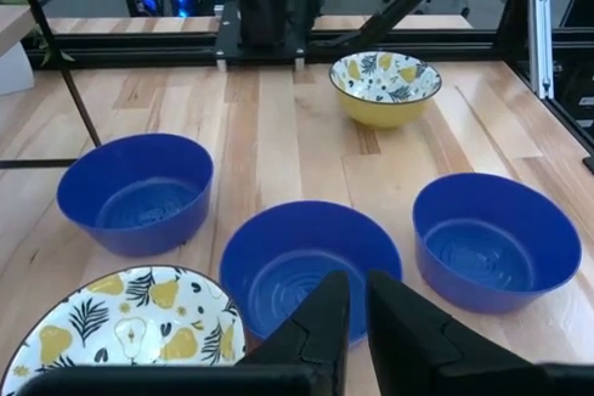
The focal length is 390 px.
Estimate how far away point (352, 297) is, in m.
0.307
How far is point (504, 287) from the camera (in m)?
0.316
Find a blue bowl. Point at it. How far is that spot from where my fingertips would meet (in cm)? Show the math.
Where the fingertips would meet: pixel (359, 289), depth ≈ 11.0 cm
Blue bowl: pixel (133, 193), depth ≈ 38.0 cm
Forward = object depth − fingertip depth = 38.0 − 11.0 = 27.0 cm
Right of the fingertips ≈ -19.5 cm
Down from the fingertips ≈ -4.5 cm
Straight-line distance = √(forward² + right² + down²) = √(27.0² + (-19.5)² + (-4.5)²) = 33.6 cm
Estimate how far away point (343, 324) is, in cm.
7.3
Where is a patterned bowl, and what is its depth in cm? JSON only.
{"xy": [152, 315], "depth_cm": 26.2}
